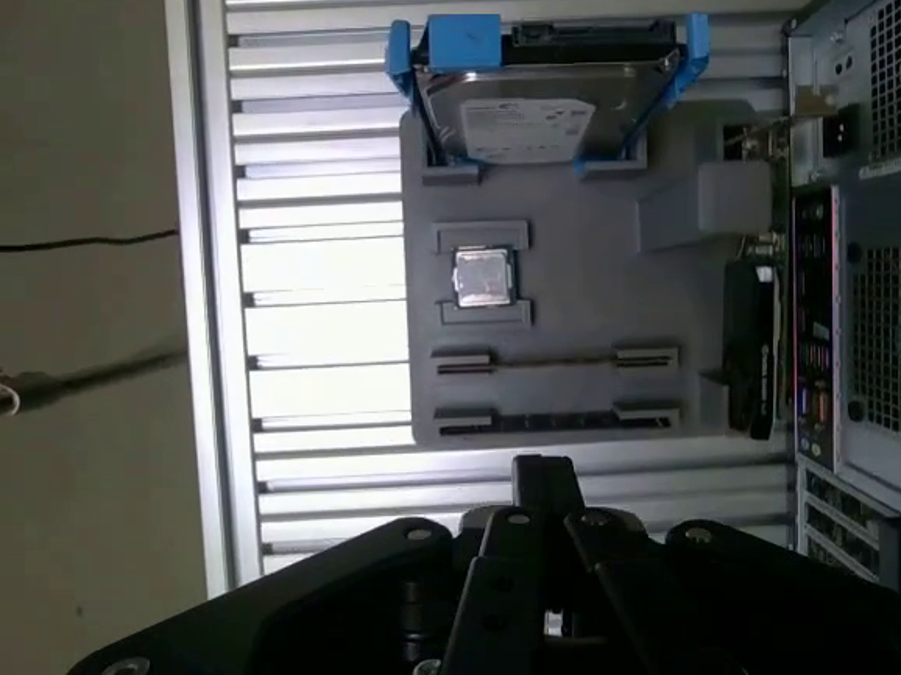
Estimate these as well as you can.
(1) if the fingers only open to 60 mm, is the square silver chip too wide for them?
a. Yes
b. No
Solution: b. No
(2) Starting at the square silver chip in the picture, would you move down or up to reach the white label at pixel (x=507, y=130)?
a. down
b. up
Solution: b. up
